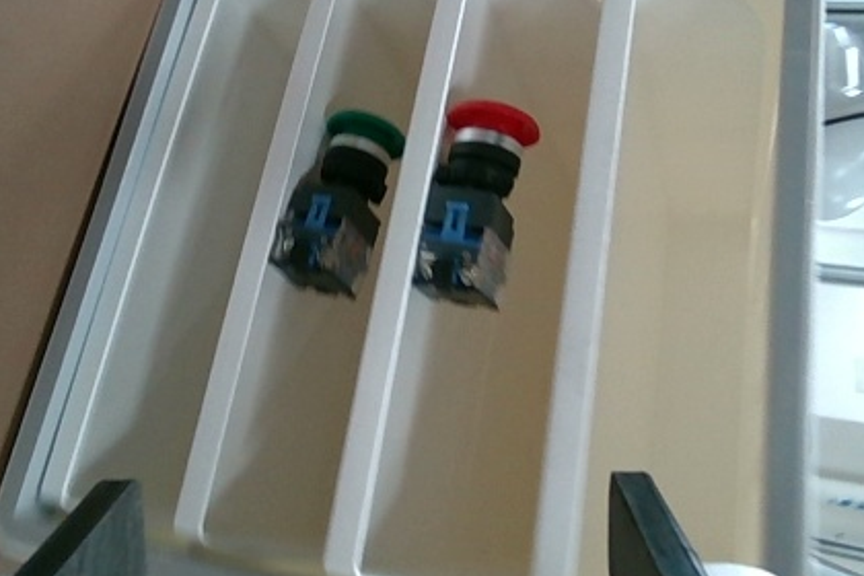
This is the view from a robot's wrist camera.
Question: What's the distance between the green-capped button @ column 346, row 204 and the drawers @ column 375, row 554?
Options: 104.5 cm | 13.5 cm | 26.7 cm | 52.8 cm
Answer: 13.5 cm

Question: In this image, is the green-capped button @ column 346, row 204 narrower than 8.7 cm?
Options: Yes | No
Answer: Yes

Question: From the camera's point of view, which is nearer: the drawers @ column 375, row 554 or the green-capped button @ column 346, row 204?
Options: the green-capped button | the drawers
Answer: the drawers

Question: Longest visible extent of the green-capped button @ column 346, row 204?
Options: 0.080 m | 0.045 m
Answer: 0.080 m

